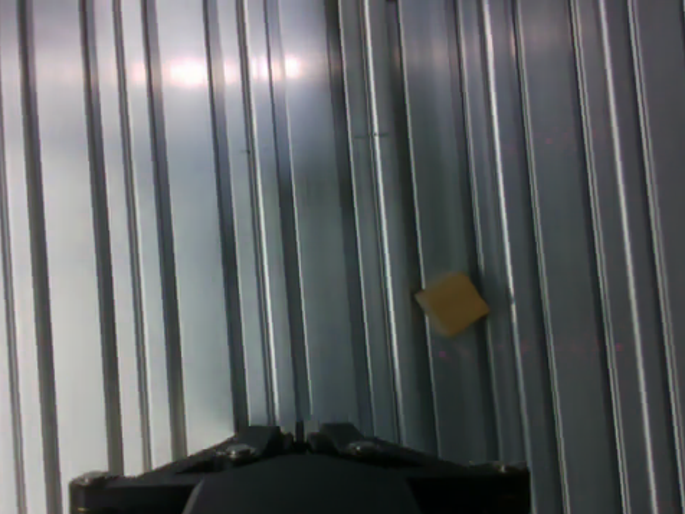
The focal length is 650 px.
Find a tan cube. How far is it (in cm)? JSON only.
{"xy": [449, 300], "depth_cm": 38.9}
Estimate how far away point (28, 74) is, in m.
0.413
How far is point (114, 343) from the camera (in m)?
0.406
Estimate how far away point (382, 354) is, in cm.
40.8
